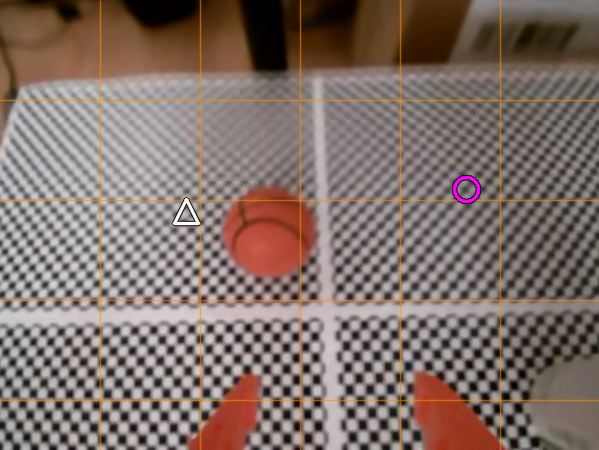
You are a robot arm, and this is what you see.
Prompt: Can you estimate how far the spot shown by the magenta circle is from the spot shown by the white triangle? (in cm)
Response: ~21.8 centimeters

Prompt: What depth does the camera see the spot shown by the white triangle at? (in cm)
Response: ~25.2 centimeters

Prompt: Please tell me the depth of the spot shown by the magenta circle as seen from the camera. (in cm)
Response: ~25.4 centimeters

